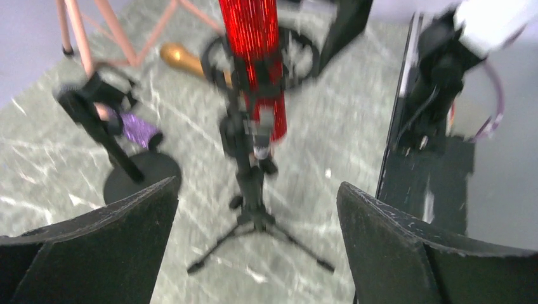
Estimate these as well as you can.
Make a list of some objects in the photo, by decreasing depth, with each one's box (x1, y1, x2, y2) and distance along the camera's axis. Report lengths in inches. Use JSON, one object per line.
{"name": "wooden handle", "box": [160, 42, 232, 86], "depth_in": 20.9}
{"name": "purple cylinder", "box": [107, 108, 164, 151], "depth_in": 17.2}
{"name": "black stand with round base", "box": [103, 151, 181, 205], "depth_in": 16.4}
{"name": "black tripod stand", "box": [187, 51, 334, 274], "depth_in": 7.1}

